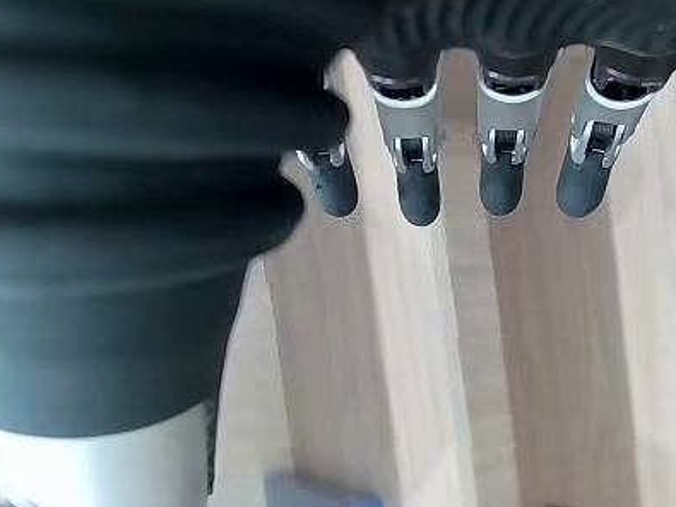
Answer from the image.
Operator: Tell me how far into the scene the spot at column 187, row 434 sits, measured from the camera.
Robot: 7 centimetres, roughly.
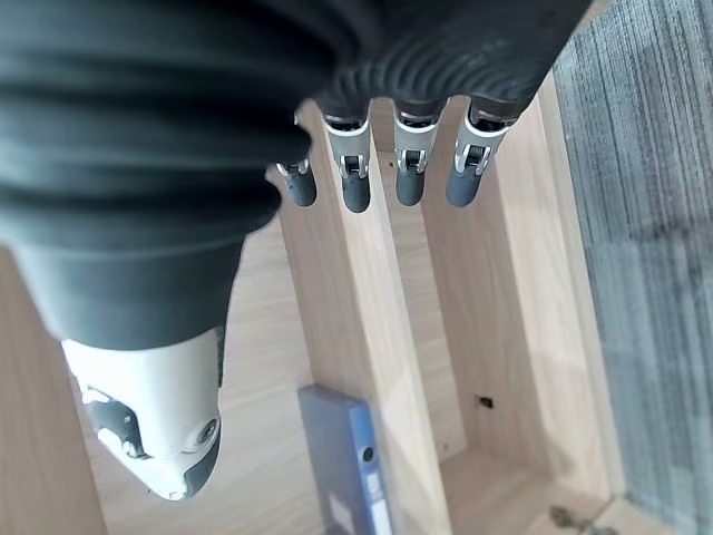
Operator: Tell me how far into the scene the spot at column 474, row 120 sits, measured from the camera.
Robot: 13 centimetres, roughly.
